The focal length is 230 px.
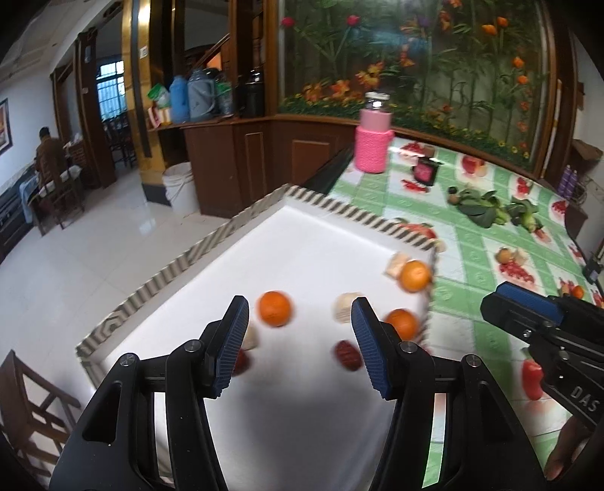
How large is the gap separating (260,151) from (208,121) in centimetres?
40.1

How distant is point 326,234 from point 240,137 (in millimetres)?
1239

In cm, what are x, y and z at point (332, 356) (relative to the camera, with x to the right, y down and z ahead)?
(2.8, 9.1, 17.8)

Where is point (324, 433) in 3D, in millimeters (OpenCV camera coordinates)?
(18, 133, 127)

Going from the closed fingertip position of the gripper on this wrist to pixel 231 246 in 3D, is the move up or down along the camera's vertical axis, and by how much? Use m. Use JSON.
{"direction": "up", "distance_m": 0.036}

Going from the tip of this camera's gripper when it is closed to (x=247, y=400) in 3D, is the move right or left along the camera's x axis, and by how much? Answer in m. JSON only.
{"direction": "left", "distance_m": 0.039}

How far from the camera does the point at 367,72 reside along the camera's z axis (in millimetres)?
968

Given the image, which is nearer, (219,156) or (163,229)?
(219,156)

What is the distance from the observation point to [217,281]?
8.94 inches

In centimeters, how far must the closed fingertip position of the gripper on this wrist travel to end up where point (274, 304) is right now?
6.0

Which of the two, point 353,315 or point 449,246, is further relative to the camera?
point 449,246

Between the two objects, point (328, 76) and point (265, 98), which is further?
point (265, 98)

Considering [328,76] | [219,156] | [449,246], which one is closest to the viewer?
[449,246]

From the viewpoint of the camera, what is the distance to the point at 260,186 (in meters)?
1.559

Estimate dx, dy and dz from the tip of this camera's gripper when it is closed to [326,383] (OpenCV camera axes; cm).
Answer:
(2.1, 7.2, 2.8)

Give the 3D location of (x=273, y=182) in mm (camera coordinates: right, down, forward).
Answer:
(-180, -449, 1587)

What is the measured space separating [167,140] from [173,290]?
75.02 inches

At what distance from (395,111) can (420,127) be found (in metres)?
0.174

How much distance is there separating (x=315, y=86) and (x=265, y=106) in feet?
1.096

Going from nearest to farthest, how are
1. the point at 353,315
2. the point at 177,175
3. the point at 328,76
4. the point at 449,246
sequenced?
the point at 353,315
the point at 449,246
the point at 328,76
the point at 177,175

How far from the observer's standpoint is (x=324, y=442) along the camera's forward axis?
0.121 metres

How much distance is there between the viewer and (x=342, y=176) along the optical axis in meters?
0.470

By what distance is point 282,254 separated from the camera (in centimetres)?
26.8

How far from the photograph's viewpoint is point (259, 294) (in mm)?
223

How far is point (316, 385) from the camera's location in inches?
6.22

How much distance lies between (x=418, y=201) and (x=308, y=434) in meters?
0.425

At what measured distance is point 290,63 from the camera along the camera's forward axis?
109.2cm
